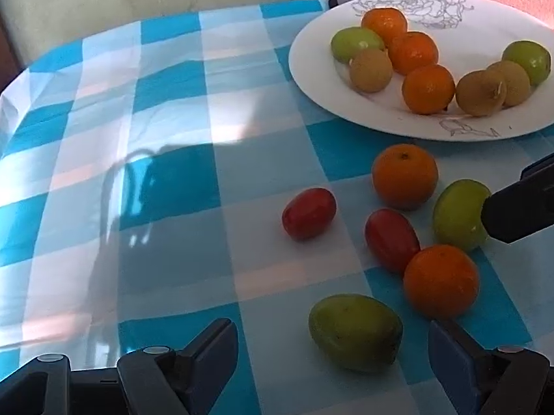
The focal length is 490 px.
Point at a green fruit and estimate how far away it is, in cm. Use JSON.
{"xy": [357, 332], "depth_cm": 16.9}
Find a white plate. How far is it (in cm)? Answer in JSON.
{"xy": [472, 30], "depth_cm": 35.4}
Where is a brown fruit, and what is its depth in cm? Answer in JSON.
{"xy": [480, 91], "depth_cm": 25.9}
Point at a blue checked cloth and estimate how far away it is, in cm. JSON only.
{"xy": [140, 164], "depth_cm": 27.2}
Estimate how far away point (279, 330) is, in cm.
19.5
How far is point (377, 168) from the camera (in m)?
0.23
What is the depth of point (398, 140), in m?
0.28
